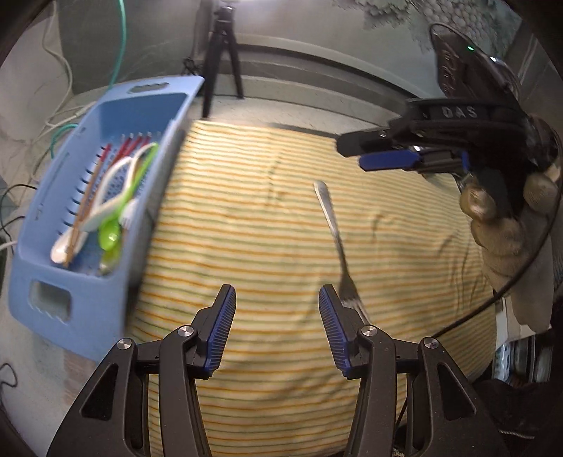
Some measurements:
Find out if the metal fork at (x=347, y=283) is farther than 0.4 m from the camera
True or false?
False
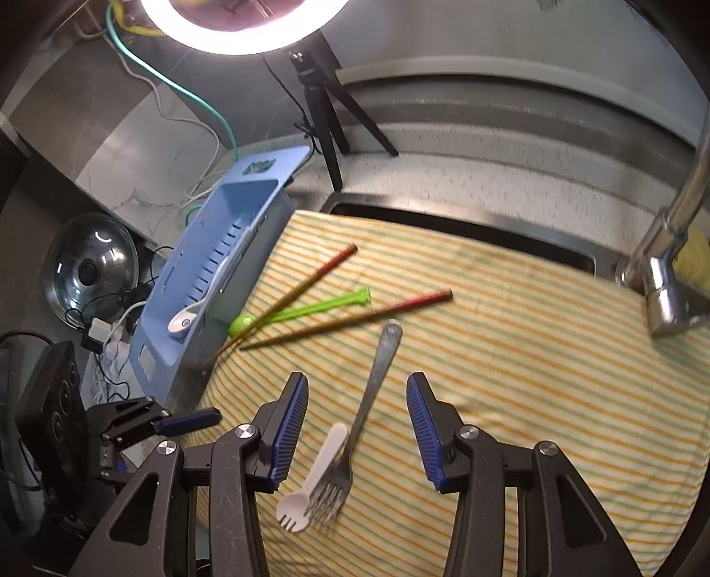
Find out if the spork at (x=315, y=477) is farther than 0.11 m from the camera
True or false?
True
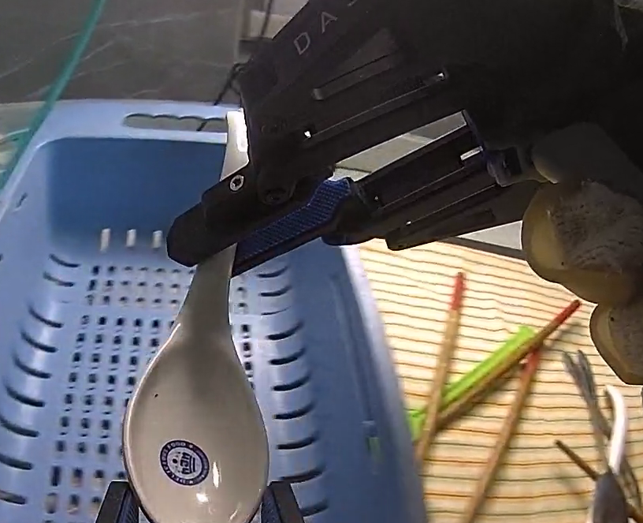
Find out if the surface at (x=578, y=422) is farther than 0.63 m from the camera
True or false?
False
